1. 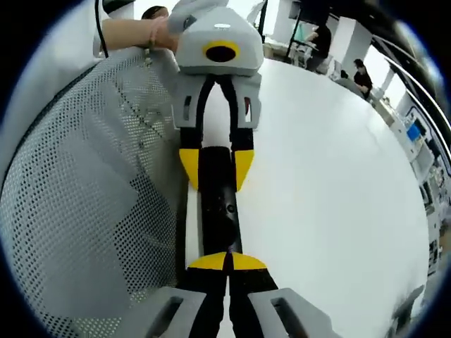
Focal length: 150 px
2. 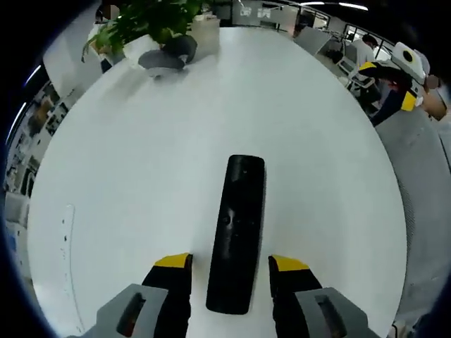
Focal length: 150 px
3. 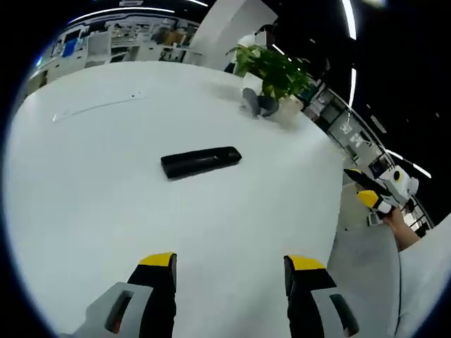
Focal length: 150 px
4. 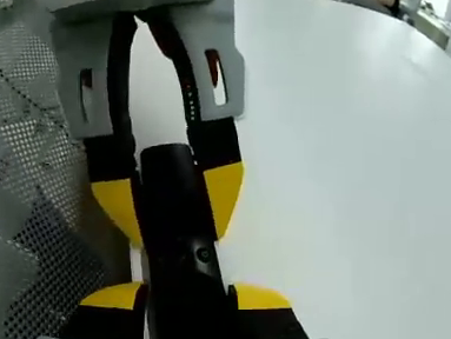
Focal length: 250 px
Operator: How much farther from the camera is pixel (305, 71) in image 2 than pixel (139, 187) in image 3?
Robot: 111 mm.
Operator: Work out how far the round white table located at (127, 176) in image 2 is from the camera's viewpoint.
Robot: ~156 mm.
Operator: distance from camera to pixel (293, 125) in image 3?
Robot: ~729 mm.
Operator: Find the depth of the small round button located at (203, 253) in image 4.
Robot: ~118 mm.
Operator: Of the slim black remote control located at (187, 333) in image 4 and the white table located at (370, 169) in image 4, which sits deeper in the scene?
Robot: The white table.
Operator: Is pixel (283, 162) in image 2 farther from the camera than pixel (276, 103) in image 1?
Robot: Nope.
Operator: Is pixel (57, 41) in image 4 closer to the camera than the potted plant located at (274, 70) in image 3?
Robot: Yep.
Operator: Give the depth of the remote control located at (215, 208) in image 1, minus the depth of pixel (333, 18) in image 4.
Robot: -349 mm.
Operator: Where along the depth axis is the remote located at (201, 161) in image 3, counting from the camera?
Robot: ~235 mm.
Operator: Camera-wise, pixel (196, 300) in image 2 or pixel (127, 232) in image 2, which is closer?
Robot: Pixel (196, 300) in image 2.
